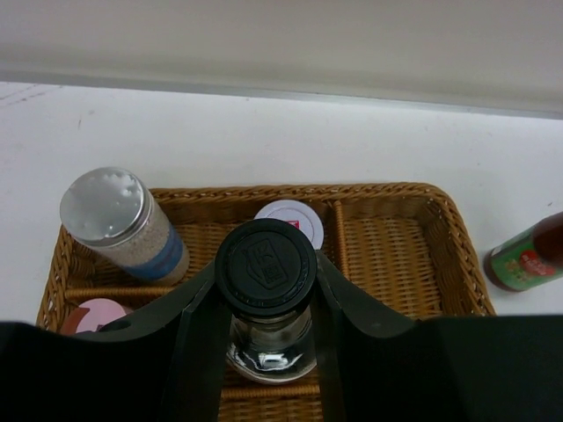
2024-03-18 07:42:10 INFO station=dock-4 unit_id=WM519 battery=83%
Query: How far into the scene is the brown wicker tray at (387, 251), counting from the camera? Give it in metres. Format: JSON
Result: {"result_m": 0.385}
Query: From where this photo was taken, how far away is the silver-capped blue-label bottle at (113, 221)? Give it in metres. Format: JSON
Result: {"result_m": 0.233}
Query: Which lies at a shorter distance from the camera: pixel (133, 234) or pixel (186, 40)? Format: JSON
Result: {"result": "pixel (133, 234)"}
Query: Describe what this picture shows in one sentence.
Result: A dark gripper is reaching around a black-capped container in a divided woven basket that holds other containers, with a green bottle standing nearby on a white surface.
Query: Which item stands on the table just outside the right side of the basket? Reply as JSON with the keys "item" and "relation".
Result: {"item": "green bottle with a red cap", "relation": "next to the basket"}
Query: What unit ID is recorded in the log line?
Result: WM519
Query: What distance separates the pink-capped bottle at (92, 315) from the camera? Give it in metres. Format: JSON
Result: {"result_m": 0.246}
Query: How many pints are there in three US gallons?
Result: 24 pints
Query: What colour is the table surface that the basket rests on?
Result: The table surface is white.
